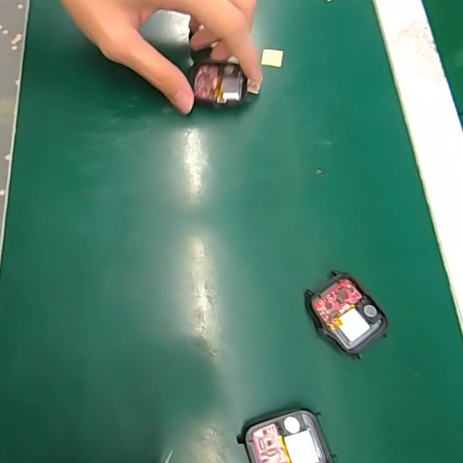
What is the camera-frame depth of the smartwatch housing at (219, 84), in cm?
28.1
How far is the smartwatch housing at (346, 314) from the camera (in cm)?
22.9
